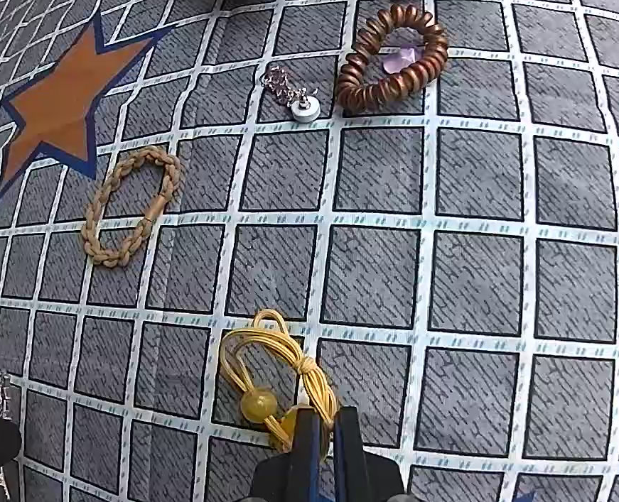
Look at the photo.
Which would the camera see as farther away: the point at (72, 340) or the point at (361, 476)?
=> the point at (72, 340)
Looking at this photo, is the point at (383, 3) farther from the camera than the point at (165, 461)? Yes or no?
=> yes
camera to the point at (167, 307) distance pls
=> 18.2 centimeters
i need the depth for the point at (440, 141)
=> 16.9 centimeters
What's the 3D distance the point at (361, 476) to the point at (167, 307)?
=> 12.4 centimeters
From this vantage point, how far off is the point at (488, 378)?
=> 14.2 centimeters
